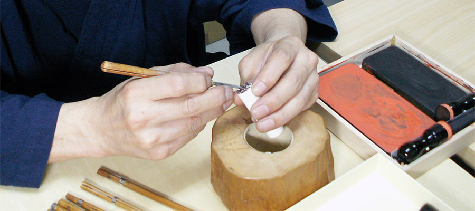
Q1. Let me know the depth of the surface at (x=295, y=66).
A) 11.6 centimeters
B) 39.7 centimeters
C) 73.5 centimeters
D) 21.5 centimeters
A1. C)

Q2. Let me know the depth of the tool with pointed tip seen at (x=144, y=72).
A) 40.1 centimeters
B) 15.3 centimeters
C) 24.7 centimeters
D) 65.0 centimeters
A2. D)

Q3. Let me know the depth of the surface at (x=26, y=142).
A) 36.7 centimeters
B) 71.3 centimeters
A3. B)

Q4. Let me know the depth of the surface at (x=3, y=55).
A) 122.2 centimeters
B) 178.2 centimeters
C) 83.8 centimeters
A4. C)

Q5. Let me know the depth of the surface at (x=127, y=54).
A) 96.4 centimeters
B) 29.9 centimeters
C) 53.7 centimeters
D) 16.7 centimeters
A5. A)

